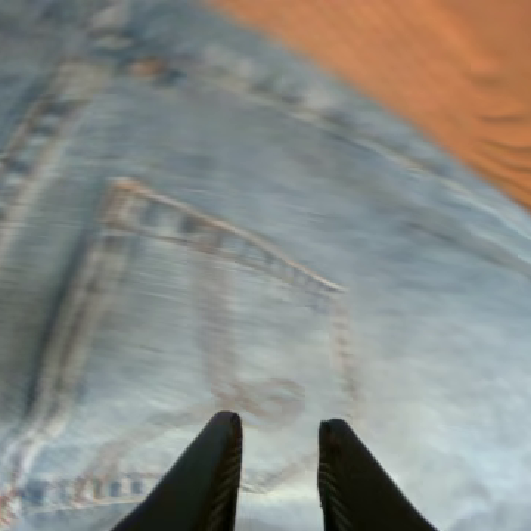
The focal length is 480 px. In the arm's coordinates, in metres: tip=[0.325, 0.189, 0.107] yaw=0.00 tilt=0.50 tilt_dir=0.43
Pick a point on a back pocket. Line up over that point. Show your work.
Back pocket: at (201, 325)
Where the gripper would land: (153, 283)
Offset right in the picture ~ 0.020 m
Offset up in the picture ~ -0.022 m
Picture right, in the arm's axes = (cos(yaw), sin(yaw)) = (cos(0.00), sin(0.00)) = (1.000, 0.000)
Picture up, in the arm's axes = (-sin(yaw), cos(yaw)) = (0.000, 1.000)
Move = offset right * picture right + offset up * picture up = 0.020 * (1.000, 0.000) + (-0.022) * (0.000, 1.000) = (0.020, -0.022) m
Goal = tip + move = (0.325, 0.189) + (0.020, -0.022) = (0.345, 0.167) m
Distance to move = sqrt(0.020**2 + (-0.022)**2) = 0.030 m
Already lined up (within 0.02 m)? 0.030 >= 0.02, so no
